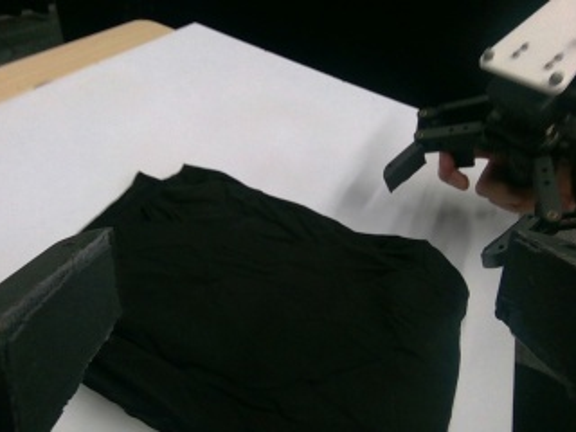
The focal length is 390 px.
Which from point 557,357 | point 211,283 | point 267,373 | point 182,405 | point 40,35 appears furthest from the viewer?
point 40,35

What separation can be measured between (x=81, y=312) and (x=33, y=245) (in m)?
0.255

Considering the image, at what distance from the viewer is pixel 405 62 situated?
0.759 metres

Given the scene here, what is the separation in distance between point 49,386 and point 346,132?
1.409 feet

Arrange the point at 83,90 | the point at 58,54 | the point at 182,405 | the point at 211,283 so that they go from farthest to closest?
1. the point at 58,54
2. the point at 83,90
3. the point at 211,283
4. the point at 182,405

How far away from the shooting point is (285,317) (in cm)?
25.8

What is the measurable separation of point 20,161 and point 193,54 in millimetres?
280

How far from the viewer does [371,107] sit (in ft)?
1.671

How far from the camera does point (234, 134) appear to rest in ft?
1.369

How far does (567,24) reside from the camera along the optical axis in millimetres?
244

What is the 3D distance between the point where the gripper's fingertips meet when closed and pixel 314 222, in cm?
20.5

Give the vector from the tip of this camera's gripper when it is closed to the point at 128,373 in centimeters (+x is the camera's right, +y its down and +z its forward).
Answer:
(-9.4, 8.0, 9.8)

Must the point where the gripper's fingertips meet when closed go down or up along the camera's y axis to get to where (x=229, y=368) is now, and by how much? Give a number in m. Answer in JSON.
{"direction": "down", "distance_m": 0.082}

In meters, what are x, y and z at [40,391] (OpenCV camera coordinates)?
(-0.039, 0.027, 0.059)

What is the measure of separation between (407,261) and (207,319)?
151 mm

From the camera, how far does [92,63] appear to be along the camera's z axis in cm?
49.6

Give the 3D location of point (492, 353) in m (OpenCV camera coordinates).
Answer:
(0.147, 0.099, 0.285)

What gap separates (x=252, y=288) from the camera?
266 mm

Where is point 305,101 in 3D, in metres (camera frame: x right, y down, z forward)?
(0.021, -0.143, 0.490)

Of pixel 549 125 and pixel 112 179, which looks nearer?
pixel 549 125

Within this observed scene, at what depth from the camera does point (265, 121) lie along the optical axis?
44.4 centimetres

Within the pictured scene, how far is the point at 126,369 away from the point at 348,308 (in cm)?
14.5

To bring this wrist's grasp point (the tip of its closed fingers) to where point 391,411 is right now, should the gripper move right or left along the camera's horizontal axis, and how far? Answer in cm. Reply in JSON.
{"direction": "right", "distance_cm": 5.5}

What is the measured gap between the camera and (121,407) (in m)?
0.211

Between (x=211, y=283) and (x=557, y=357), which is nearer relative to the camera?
(x=557, y=357)

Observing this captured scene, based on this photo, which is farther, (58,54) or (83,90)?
(58,54)

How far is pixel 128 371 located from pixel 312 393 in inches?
4.16
